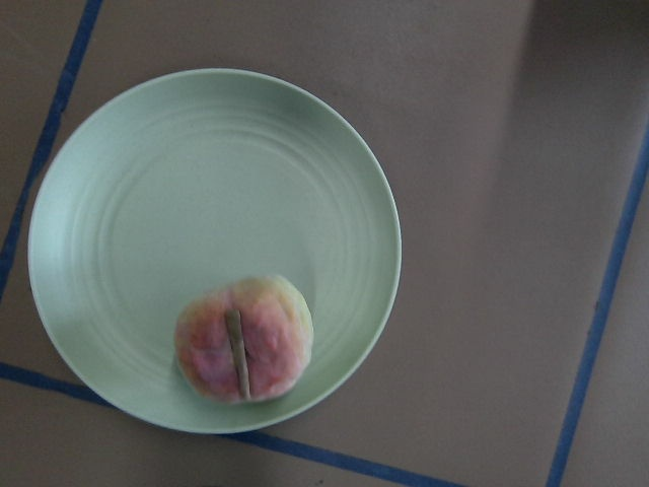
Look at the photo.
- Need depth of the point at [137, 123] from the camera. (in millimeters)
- 300 millimeters.
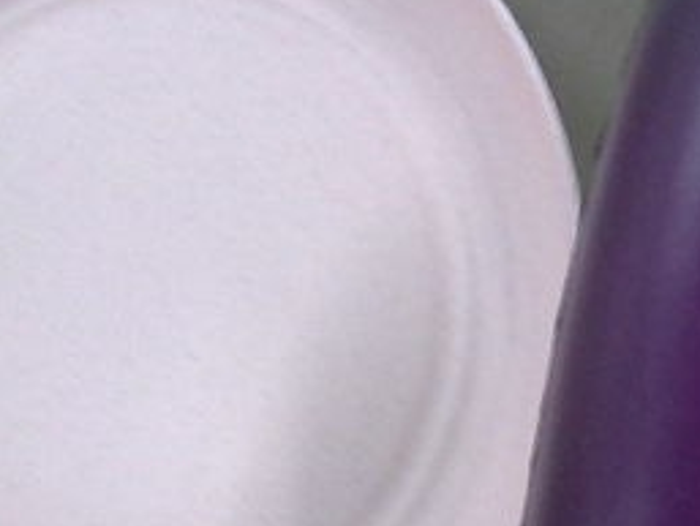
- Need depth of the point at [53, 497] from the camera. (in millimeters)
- 315 millimeters.
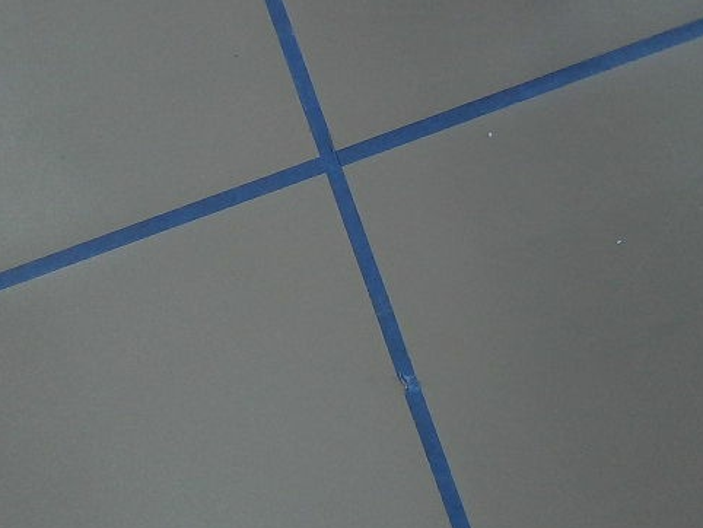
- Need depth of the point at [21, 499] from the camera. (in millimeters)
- 407 millimeters.
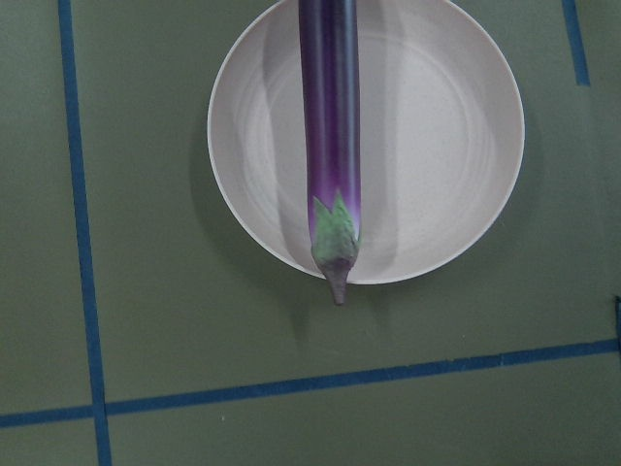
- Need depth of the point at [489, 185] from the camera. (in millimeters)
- 337 millimeters.
